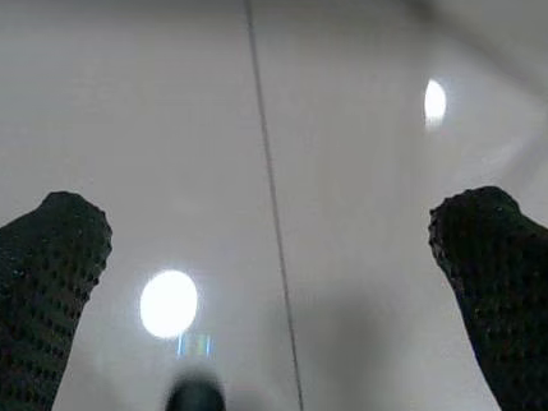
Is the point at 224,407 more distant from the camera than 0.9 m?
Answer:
no
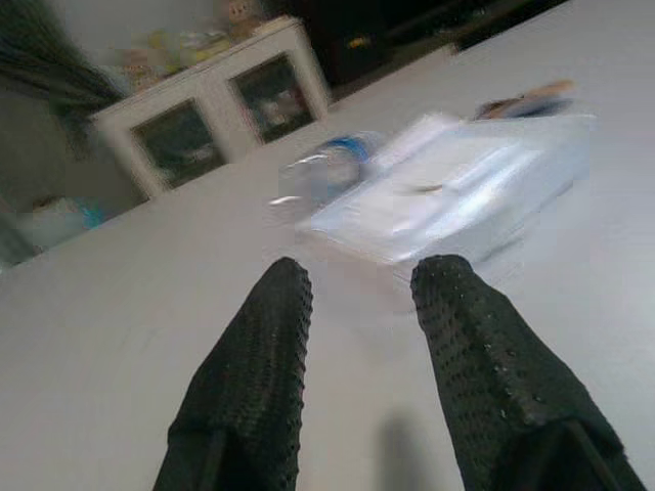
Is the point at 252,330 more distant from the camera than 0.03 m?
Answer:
yes
